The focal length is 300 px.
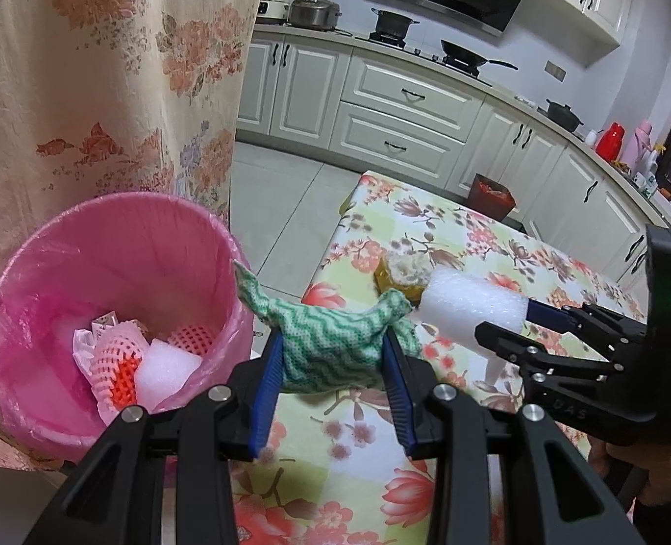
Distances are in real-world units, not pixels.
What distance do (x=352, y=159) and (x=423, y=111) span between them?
515 mm

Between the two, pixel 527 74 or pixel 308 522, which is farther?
pixel 527 74

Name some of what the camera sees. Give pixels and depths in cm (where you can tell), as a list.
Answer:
- green-and-white zigzag cloth [330,342]: 11.3 cm
- floral curtain [89,62]
- small red bin [491,195]: 143.2 cm
- pink-lined trash bin [104,229]: 24.2 cm

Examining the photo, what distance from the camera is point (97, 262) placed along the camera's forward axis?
256mm

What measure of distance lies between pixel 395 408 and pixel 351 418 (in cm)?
16.1

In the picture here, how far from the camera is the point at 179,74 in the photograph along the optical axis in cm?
29.8

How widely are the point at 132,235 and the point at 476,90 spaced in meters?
1.648

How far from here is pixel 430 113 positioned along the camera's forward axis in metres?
1.407

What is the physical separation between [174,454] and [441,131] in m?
1.736

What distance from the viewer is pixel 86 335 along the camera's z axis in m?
0.264

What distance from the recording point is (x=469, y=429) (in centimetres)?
6.1

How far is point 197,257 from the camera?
27.5 cm

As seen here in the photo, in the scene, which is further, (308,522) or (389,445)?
(389,445)

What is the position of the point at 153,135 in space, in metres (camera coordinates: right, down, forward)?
(-0.203, -0.151, 0.266)

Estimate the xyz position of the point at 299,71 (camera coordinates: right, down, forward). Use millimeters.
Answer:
(-194, -1098, 1382)

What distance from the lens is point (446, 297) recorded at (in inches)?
8.53

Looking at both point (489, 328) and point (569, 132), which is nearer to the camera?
point (489, 328)

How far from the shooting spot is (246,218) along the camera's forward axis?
4.245 ft
